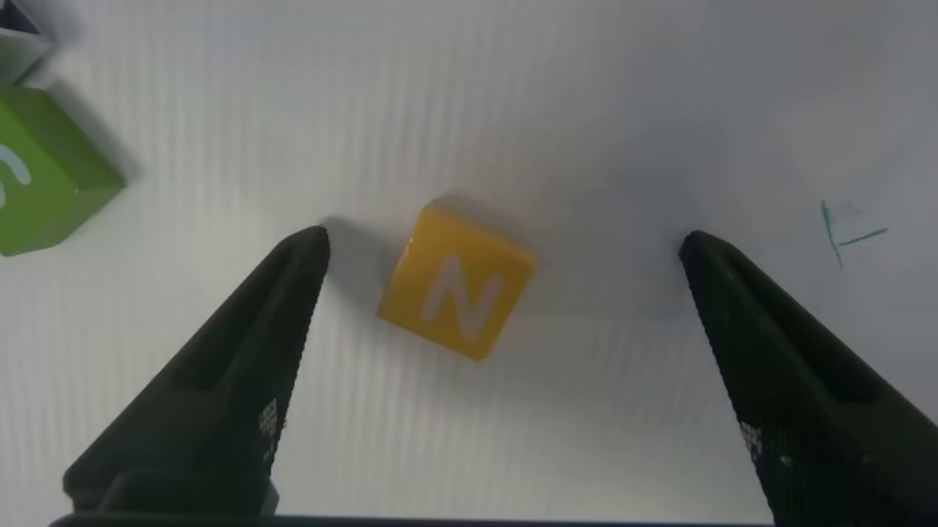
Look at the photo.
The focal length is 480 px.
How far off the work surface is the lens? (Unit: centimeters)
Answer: 12.3
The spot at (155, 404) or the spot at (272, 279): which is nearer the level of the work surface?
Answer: spot at (272, 279)
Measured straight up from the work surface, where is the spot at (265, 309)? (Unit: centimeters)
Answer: 3.6
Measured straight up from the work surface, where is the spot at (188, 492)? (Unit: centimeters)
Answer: 7.1
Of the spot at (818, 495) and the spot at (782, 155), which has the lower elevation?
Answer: spot at (782, 155)
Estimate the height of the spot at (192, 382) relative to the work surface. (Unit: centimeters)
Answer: 5.5
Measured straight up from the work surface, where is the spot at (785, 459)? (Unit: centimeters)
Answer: 4.8
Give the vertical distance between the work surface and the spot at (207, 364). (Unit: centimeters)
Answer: 5.1
